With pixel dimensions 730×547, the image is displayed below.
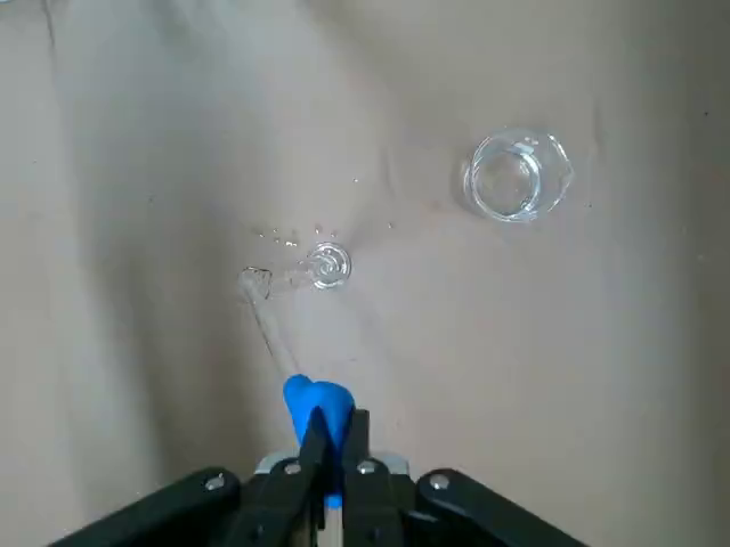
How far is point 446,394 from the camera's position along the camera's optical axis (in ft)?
1.88

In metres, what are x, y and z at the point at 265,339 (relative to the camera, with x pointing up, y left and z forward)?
(-0.087, 0.138, 0.601)

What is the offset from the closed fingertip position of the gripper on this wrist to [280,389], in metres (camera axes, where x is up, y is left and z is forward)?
(-0.102, 0.110, 0.450)

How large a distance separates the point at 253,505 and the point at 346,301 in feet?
1.60

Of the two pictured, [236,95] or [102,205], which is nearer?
[236,95]

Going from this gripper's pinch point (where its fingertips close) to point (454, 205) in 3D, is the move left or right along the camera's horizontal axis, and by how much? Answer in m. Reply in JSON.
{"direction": "right", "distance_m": 0.117}

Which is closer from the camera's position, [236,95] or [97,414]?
[236,95]

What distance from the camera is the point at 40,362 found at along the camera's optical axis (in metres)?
0.66

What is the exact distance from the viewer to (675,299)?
1.710 ft

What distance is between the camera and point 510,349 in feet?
1.82

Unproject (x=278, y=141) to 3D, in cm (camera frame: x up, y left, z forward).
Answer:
(17.3, 11.3, 56.9)

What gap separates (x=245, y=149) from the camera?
0.58 meters

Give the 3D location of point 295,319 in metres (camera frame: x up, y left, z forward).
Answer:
(-0.059, 0.094, 0.592)

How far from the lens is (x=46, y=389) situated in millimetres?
660

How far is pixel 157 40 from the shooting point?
1.900 feet

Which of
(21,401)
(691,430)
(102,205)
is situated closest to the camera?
(691,430)

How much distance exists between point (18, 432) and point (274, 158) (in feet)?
1.91

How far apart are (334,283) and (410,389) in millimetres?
171

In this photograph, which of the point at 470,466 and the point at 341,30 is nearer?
the point at 341,30

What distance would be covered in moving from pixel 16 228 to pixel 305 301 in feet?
1.46

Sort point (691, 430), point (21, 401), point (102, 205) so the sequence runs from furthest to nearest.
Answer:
point (21, 401), point (102, 205), point (691, 430)

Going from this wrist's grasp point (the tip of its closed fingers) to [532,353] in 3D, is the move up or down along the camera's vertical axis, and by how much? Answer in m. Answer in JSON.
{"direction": "down", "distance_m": 0.044}

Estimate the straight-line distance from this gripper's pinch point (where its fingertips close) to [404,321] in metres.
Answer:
0.42

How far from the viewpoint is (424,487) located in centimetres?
10.2

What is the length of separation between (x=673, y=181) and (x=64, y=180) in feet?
2.60

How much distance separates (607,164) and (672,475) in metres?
0.39

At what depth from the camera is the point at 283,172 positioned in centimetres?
57.3
